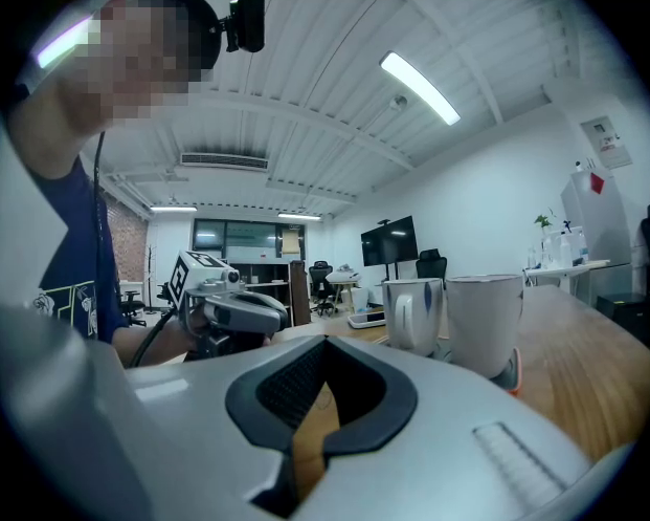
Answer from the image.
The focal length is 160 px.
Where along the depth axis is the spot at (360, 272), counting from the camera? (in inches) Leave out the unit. 156
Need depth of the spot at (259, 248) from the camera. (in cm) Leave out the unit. 470
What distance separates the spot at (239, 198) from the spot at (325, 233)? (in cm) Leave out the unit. 277
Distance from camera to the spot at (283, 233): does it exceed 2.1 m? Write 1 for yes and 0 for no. 1
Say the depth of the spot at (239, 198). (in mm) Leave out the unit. 3758
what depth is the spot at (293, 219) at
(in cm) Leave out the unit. 499
